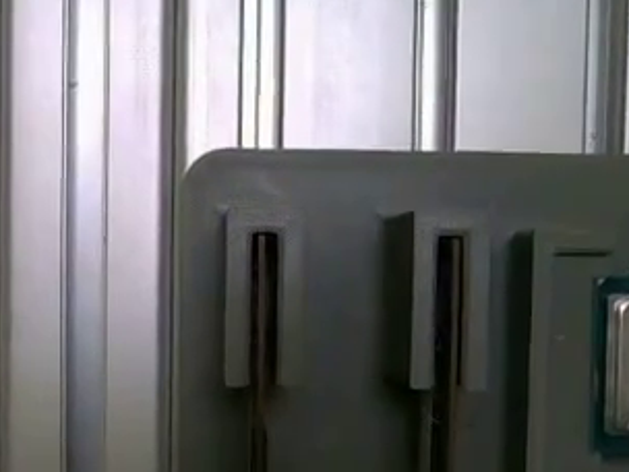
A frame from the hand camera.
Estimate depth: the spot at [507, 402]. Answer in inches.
7.2 in
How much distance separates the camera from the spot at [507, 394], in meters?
0.182 m
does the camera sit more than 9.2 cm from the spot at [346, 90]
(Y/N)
Y
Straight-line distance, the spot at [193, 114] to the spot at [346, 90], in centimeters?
3.5 cm
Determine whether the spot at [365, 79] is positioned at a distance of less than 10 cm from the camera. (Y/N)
N
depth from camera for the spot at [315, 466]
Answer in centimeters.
17.7 cm
